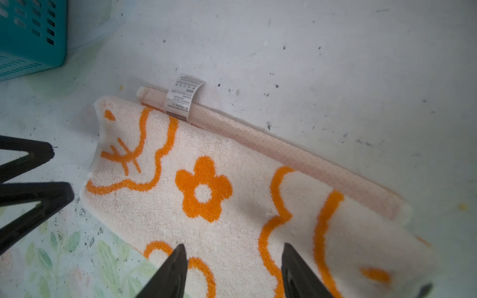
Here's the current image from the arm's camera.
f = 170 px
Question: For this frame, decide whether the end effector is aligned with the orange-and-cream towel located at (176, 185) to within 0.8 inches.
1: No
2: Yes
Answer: 1

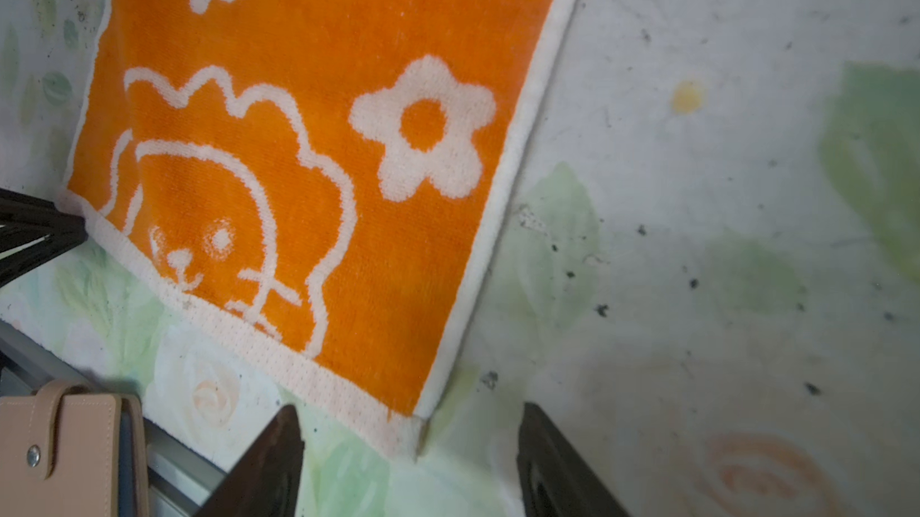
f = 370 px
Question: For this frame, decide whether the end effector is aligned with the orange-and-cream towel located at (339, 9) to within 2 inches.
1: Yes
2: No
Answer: 2

